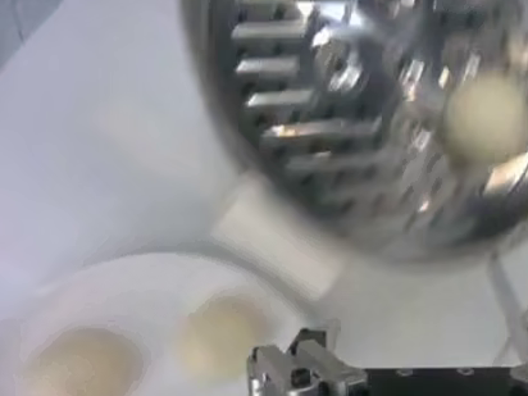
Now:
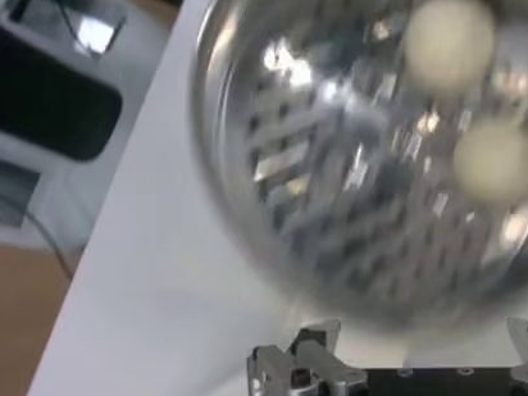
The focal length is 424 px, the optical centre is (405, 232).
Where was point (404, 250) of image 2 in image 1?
[371, 176]
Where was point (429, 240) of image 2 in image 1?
[400, 175]
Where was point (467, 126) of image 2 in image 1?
[475, 72]
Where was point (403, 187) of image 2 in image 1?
[390, 112]
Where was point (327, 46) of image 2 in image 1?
out of view
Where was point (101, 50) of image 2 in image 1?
out of view
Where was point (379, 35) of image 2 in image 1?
out of view
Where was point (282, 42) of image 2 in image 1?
out of view
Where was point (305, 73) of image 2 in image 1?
out of view
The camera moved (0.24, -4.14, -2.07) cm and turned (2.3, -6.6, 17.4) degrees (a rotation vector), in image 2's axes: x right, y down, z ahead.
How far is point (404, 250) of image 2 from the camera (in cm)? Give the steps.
In image 1: (371, 176)
Lens distortion: small
Corrected for the turn = (371, 176) rotated by (-2.3, 6.6, -17.4) degrees = (407, 198)
Shift in y = 198 - 250 = -52 px
Pixels from centre = 198 - 232 = -34 px
Depth = (focal length * move down - pixels from centre * move ahead) / shift = (424 * (-4.14) - (-34) * (-2.07)) / (-52) = (-1755.36 - 70.38) / (-52) = -1825.74 / (-52) = 35.1 cm
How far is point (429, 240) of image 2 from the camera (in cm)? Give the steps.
In image 1: (400, 175)
Lens distortion: small
Corrected for the turn = (400, 175) rotated by (-2.3, 6.6, -17.4) degrees = (434, 189)
Shift in y = 189 - 240 = -51 px
Pixels from centre = 189 - 232 = -43 px
Depth = (focal length * move down - pixels from centre * move ahead) / shift = (424 * (-4.14) - (-43) * (-2.07)) / (-51) = (-1755.36 - 89.01) / (-51) = -1844.37 / (-51) = 36.2 cm
